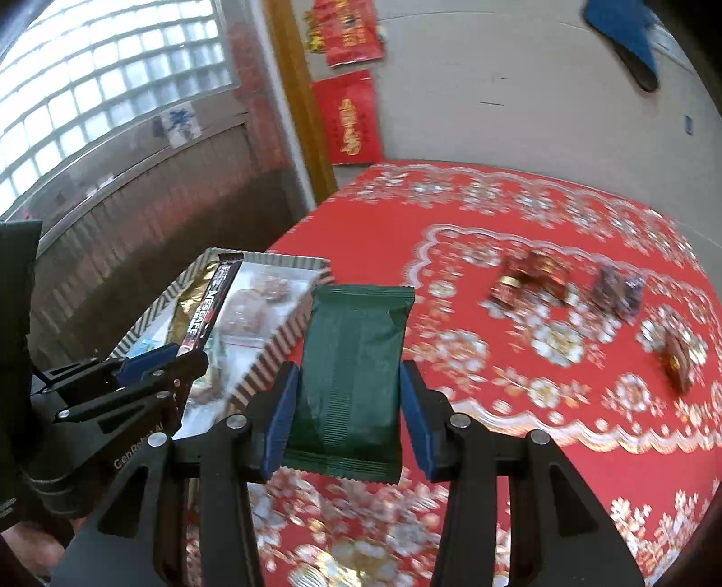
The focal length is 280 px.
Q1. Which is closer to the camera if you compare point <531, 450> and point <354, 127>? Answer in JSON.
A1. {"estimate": "point <531, 450>"}

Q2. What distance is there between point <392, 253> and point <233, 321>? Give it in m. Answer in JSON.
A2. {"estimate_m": 0.212}

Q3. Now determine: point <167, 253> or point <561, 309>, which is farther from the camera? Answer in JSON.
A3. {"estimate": "point <167, 253>"}

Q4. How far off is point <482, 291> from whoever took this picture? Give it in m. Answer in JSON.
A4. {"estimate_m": 0.276}

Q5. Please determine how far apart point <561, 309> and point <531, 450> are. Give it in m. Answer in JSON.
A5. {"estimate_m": 0.253}

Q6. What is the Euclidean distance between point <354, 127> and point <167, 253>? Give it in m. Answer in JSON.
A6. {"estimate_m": 0.545}

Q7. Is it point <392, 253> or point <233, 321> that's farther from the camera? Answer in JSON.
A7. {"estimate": "point <392, 253>"}

